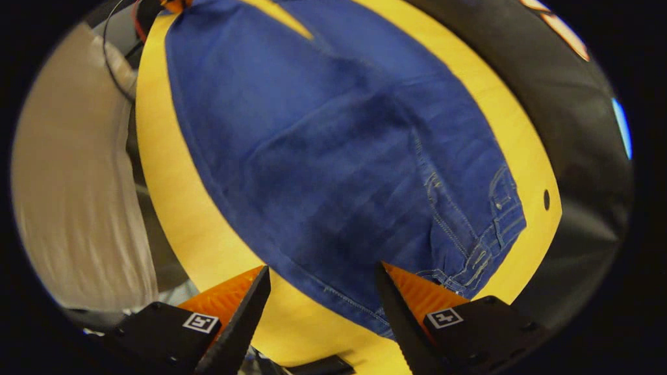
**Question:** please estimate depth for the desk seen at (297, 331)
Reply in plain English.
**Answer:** The depth of the desk seen at (297, 331) is 18.0 cm.

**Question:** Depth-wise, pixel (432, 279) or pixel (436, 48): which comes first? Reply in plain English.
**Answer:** The nearer to the camera, of pixel (432, 279) and pixel (436, 48), is pixel (432, 279).

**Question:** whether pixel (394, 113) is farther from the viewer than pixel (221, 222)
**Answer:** yes

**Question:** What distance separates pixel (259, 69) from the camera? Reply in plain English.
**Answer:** The z-distance from the camera to pixel (259, 69) is 20.2 cm.

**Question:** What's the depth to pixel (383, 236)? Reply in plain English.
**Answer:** Along the camera's viewing axis, pixel (383, 236) is 20.0 cm out.

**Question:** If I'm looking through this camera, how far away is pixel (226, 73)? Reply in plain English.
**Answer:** The image puts pixel (226, 73) at a depth of 19.7 cm.

